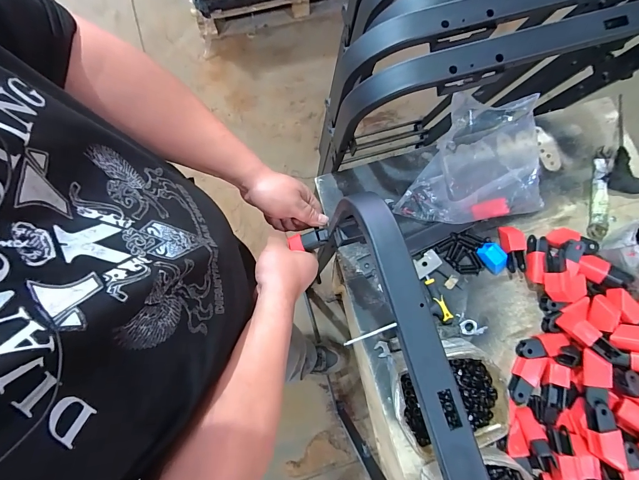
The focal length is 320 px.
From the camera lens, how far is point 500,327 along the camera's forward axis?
0.577 meters

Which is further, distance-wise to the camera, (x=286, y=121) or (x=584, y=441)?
(x=286, y=121)

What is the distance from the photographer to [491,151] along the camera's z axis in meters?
0.628

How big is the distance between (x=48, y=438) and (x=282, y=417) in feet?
4.135

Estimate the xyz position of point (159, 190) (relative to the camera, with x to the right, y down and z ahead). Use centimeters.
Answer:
(-15.1, -4.7, 30.1)

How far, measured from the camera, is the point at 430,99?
4.938 feet

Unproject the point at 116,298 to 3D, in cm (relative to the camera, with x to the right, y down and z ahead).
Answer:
(-13.0, 3.8, 20.3)

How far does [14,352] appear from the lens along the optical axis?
14.8 cm

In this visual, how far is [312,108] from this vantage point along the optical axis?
1.521 meters

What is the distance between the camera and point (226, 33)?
1662mm

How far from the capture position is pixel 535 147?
636 mm

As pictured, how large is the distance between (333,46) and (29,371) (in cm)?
182.4

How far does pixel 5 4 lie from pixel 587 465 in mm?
869

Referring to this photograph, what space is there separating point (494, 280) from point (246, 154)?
0.491 metres

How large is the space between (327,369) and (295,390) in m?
0.213

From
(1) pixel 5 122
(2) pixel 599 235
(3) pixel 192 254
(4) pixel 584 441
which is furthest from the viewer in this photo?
(2) pixel 599 235

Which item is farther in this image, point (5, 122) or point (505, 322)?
point (505, 322)

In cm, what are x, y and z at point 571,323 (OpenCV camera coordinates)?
(42.4, 14.0, 53.4)

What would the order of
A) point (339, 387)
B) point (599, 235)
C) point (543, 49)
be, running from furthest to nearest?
point (339, 387), point (599, 235), point (543, 49)

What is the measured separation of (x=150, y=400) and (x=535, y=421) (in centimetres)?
59.2

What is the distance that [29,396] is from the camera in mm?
158

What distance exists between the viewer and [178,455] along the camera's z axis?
0.872 feet

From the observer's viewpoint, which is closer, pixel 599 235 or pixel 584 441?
pixel 584 441
